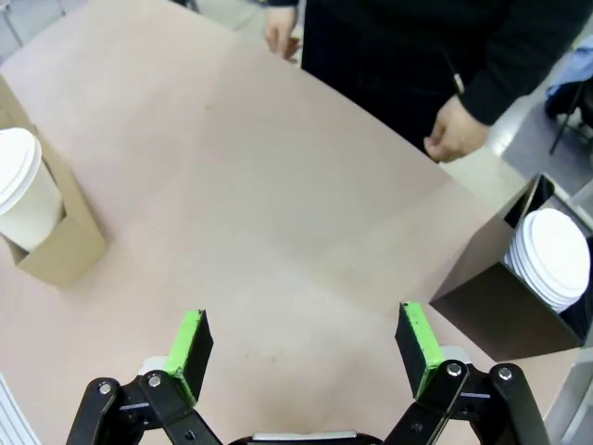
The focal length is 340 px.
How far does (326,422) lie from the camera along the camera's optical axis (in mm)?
286

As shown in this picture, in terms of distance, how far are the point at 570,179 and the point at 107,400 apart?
81.24 inches

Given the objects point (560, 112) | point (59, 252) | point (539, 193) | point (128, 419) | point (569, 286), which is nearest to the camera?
point (128, 419)

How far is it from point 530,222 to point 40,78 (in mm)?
818

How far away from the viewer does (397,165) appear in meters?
0.395

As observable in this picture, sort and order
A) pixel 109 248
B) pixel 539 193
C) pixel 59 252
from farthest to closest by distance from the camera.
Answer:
1. pixel 109 248
2. pixel 59 252
3. pixel 539 193

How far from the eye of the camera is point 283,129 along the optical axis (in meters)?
0.415

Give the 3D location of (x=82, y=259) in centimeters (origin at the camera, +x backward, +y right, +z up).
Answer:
(-32.3, -23.9, -3.3)

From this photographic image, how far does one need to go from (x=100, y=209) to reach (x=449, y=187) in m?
0.435

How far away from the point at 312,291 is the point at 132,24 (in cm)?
62.2

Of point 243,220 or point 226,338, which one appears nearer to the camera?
point 226,338

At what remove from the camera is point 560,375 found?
0.958 feet

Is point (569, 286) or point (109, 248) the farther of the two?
point (109, 248)

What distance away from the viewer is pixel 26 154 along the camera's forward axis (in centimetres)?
21.8

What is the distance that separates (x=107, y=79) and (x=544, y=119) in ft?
7.132

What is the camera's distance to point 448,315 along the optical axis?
0.314 meters

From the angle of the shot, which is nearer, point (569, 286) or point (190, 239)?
point (569, 286)

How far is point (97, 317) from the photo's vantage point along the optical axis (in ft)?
1.057

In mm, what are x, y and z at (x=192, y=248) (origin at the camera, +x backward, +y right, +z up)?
(-354, -112, -21)

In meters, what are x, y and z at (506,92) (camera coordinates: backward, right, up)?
(-0.326, 0.253, 0.165)

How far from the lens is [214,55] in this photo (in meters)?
0.478

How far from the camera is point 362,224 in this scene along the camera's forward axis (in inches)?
14.35

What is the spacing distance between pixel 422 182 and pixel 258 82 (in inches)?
10.38
